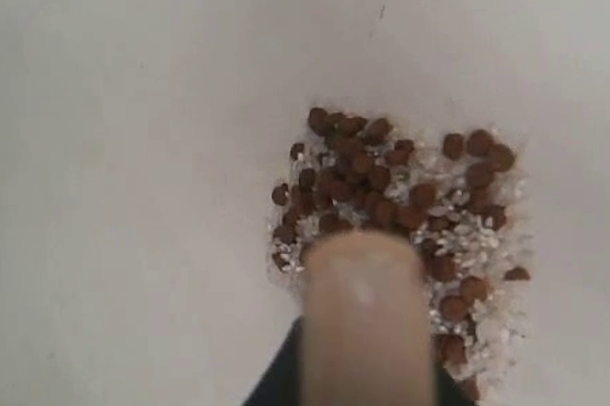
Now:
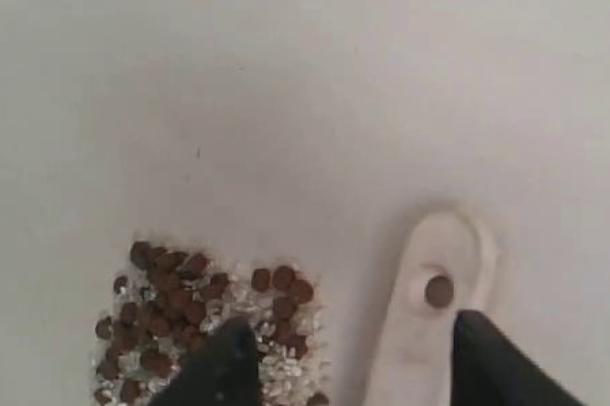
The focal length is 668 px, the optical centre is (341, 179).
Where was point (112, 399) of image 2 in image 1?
[290, 263]
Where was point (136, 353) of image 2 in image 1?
[315, 218]
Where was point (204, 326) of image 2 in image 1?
[389, 192]
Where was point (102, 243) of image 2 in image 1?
[277, 110]
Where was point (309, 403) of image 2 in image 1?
[506, 277]
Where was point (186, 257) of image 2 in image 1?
[367, 122]
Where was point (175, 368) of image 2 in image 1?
[357, 235]
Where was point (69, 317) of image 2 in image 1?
[245, 183]
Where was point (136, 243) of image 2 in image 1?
[313, 110]
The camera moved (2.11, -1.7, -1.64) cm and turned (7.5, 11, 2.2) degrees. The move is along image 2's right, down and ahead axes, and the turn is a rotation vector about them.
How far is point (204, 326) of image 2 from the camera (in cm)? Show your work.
Match in image 1: (389, 192)
Lens distortion: small
With the camera's turn undone = (389, 192) rotated by (-7.5, -11, -2.2) degrees = (262, 281)
Parallax in x = 262 - 204 = 58 px
Pixels from centre = 262 - 341 = -79 px
Depth = (focal length · move right - pixels from centre · move ahead) / parallax = (668 · 2.11 - (-79) · (-1.64)) / 58 = (1409.48 - 129.56) / 58 = 1279.92 / 58 = 22.1 cm
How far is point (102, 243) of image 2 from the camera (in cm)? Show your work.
Match in image 1: (277, 110)
Lens distortion: small
With the camera's turn undone = (277, 110) rotated by (-7.5, -11, -2.2) degrees = (143, 202)
Parallax in x = 143 - 102 = 41 px
Pixels from centre = 143 - 341 = -198 px
Depth = (focal length · move right - pixels from centre · move ahead) / parallax = (668 · 2.11 - (-198) · (-1.64)) / 41 = (1409.48 - 324.72) / 41 = 1084.76 / 41 = 26.5 cm
